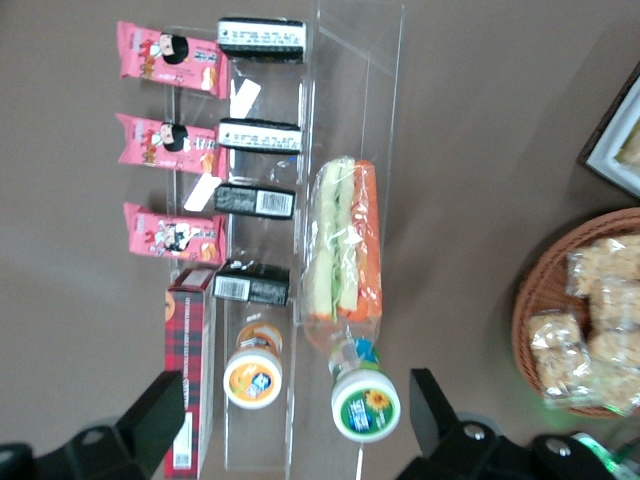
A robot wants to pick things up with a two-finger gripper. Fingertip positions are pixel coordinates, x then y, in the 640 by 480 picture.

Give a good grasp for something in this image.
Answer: [[256, 223], [260, 172]]

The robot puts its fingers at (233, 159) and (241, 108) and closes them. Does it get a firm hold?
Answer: Yes

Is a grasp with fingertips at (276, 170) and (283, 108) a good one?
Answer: Yes

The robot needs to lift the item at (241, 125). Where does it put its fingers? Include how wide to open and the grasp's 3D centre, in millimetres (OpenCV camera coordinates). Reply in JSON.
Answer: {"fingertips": [[260, 164], [264, 110]], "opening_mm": 50, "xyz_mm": [-60, -99, 369]}

